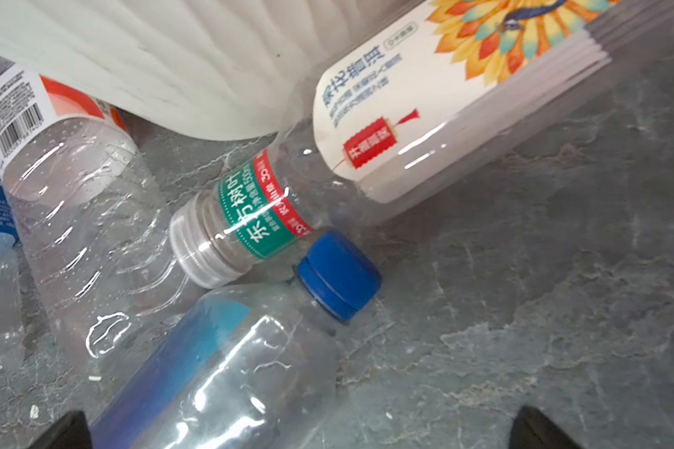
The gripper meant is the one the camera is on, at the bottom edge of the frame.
> Looking at the gripper, is the blue-capped bottle near (224, 404) off to its left or its right?
left
> Forward distance along the tool axis, fingertips to the blue-capped bottle near (224, 404)?
about 4.8 cm
